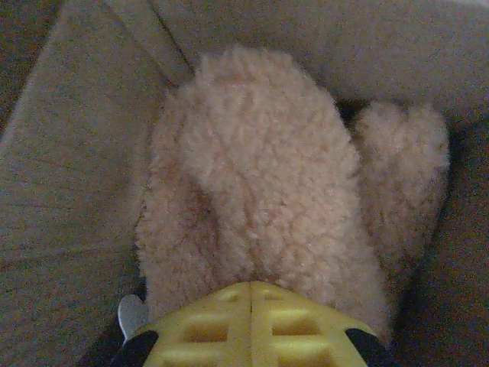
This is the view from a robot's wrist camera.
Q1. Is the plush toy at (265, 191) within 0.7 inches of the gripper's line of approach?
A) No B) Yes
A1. A

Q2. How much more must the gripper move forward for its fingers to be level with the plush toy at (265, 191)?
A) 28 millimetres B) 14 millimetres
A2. B

